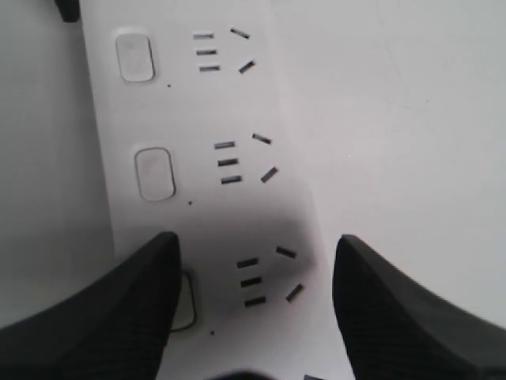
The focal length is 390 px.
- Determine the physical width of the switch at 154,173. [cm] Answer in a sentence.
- The span of the switch at 154,173 from edge to edge is 1.1 centimetres.
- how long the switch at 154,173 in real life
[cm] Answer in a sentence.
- The longest visible dimension of the switch at 154,173 is 1.7 centimetres.
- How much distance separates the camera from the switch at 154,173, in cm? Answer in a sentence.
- The camera is separated from the switch at 154,173 by 12.7 centimetres.
